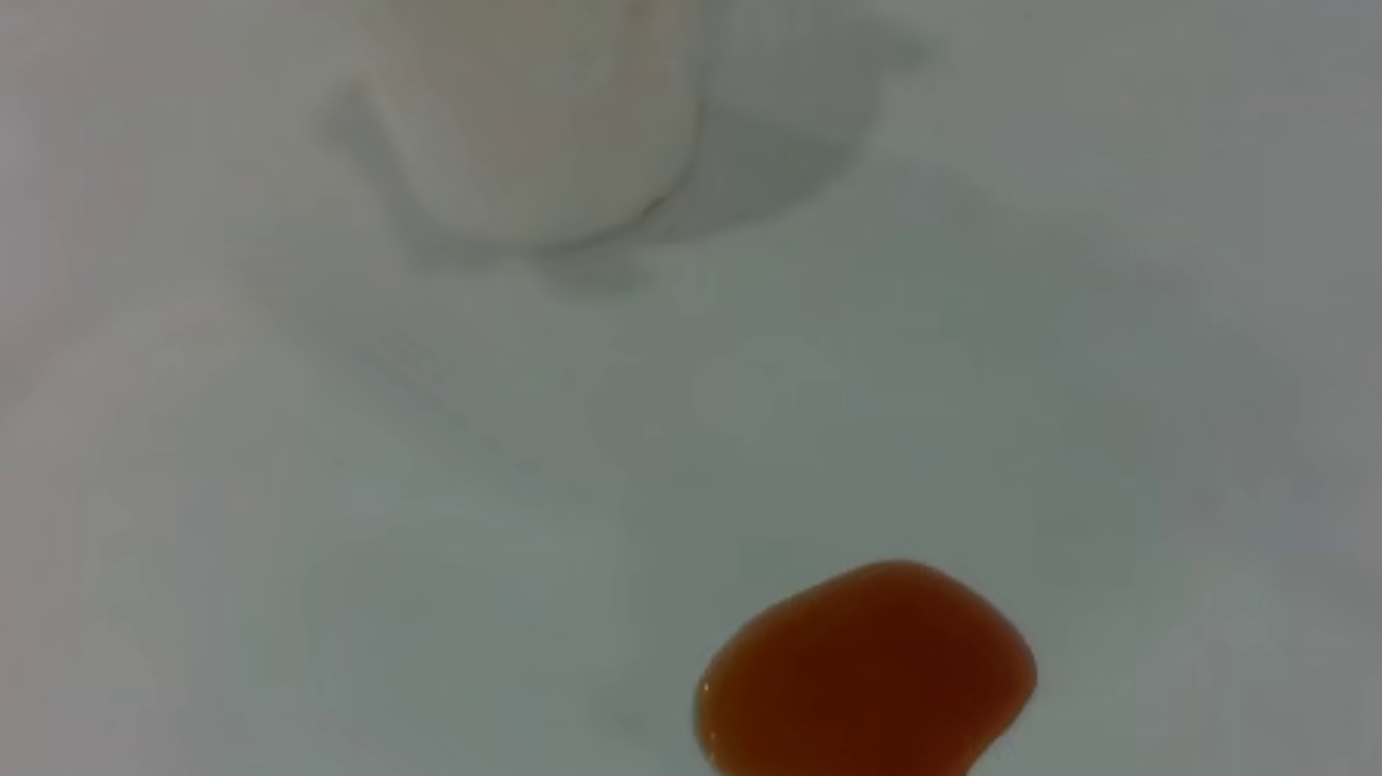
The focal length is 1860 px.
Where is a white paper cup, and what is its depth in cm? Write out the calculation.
Location: (527, 23)
Edges: (367, 72), (700, 72)
Apparent span = 700 - 367 = 333 px
True span: about 5.7 cm
Distance from the camera = focal length * true span / apparent span = 1860 * 5.7 / 333 = 31.8 cm
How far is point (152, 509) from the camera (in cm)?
30.6
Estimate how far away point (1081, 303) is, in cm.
31.2
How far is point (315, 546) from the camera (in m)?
0.30
